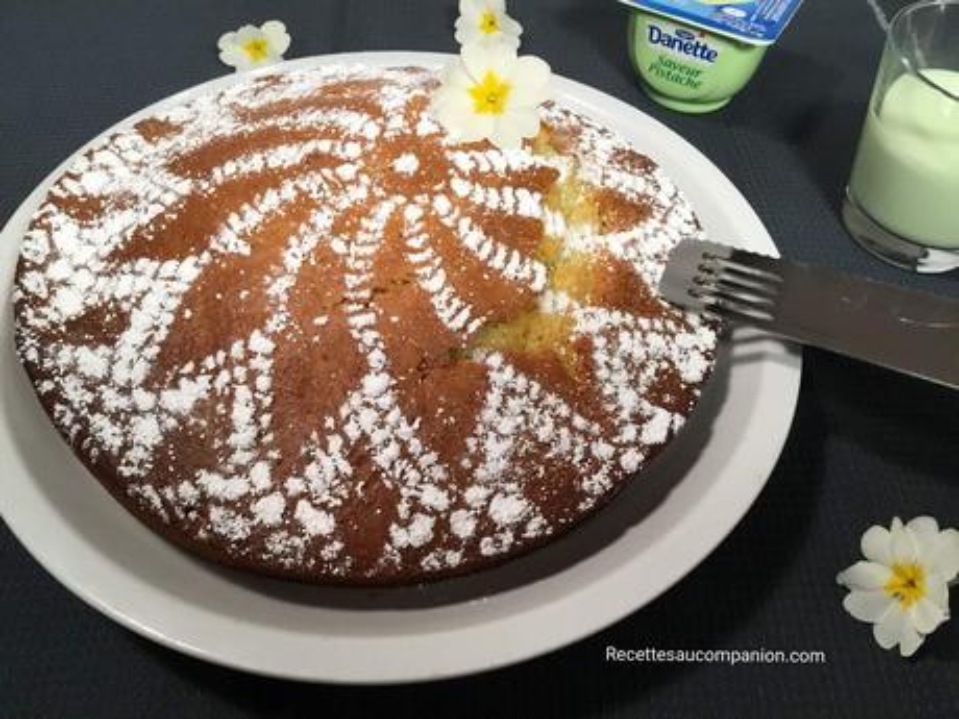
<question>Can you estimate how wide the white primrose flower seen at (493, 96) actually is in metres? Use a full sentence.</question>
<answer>The physical width of the white primrose flower seen at (493, 96) comes out to 0.041 meters.</answer>
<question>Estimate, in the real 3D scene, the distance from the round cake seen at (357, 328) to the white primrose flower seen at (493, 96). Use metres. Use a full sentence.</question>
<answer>Measured point to point, the round cake seen at (357, 328) and the white primrose flower seen at (493, 96) are 0.099 meters apart.</answer>
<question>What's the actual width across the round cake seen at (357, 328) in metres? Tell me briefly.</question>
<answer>The round cake seen at (357, 328) is roughly 0.232 meters across.</answer>
